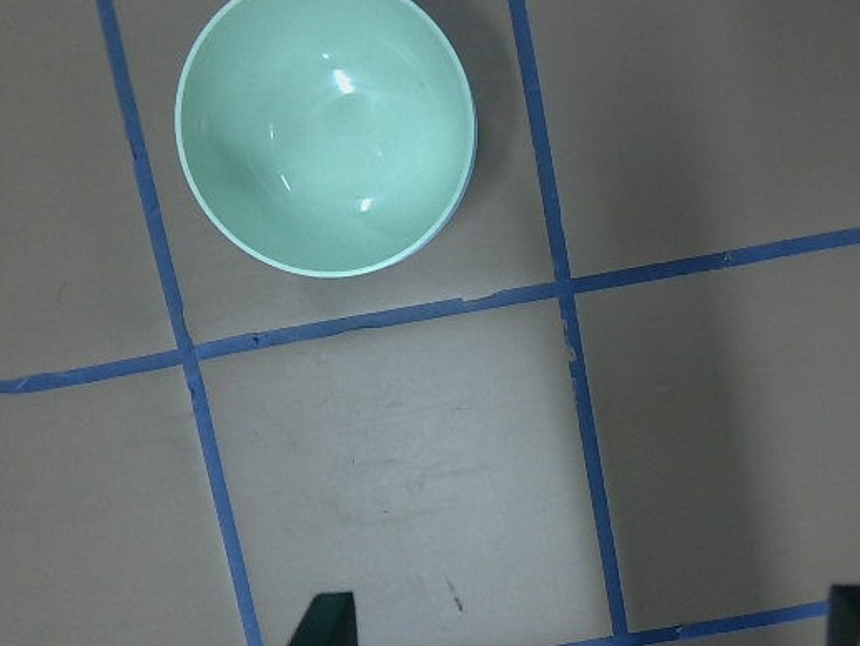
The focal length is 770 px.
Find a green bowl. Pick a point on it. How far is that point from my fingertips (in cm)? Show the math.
Where the fingertips would meet: pixel (586, 606), depth ~ 16.0 cm
Green bowl: pixel (325, 125), depth ~ 45.5 cm
Ahead = object depth - fingertip depth = 45.5 - 16.0 = 29.5 cm
Right of the fingertips ~ -13.1 cm
Down from the fingertips ~ -17.8 cm
Distance = sqrt(ahead**2 + right**2 + down**2) = sqrt(29.5**2 + (-13.1)**2 + (-17.8)**2) = 36.9 cm
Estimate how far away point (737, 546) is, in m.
0.504
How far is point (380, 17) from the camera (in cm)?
41.1
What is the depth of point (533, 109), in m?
0.465
